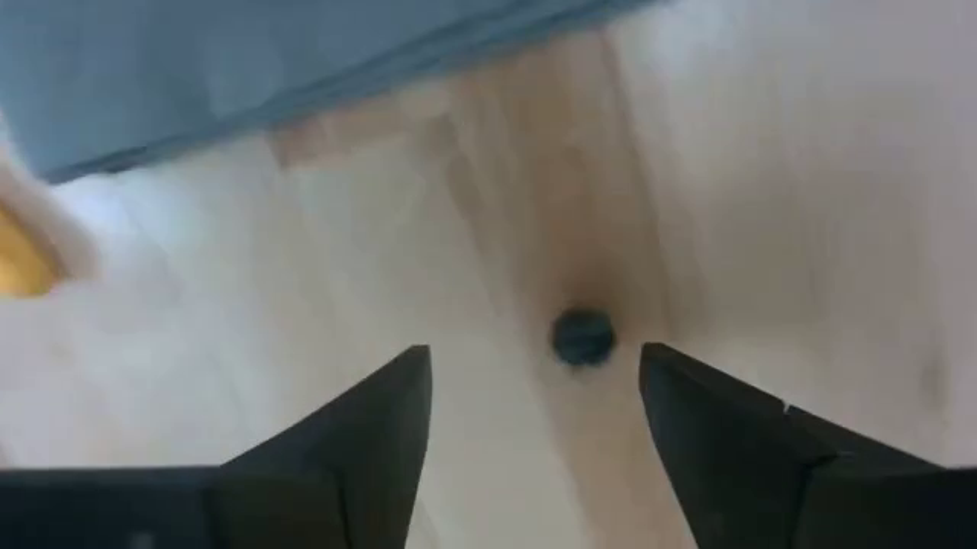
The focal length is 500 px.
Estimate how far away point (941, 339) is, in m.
0.108
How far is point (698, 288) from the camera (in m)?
0.113
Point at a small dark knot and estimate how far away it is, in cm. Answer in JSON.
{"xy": [580, 336], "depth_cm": 12.0}
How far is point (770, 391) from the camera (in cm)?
11.8
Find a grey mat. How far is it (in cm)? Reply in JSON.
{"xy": [307, 63], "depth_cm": 10.4}
